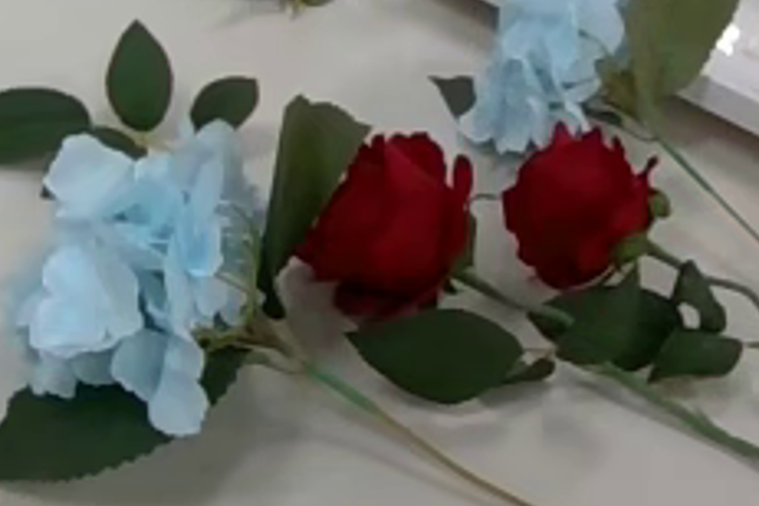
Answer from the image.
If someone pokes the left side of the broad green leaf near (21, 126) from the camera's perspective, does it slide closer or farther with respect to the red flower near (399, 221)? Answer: Closer.
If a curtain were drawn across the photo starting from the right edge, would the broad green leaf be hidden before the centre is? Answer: No.
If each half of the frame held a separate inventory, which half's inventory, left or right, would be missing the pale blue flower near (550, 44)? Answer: Left.
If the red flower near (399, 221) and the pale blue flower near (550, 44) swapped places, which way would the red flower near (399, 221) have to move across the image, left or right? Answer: Right.
